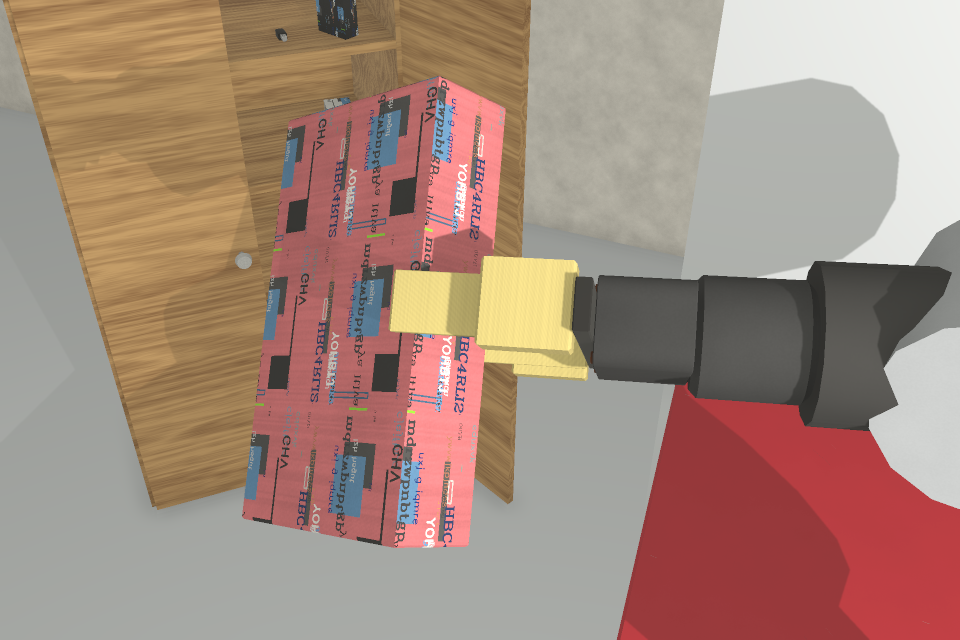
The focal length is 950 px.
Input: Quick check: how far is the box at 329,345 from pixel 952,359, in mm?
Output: 223 millimetres.
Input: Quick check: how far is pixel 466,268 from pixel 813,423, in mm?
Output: 141 millimetres.
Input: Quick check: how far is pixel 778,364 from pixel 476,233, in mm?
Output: 122 millimetres.
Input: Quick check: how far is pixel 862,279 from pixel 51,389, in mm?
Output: 2096 millimetres.
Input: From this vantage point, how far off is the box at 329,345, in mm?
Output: 375 millimetres.
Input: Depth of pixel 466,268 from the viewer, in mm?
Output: 363 millimetres.
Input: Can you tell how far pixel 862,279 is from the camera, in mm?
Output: 340 millimetres.
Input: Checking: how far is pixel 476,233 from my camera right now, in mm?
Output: 368 millimetres.
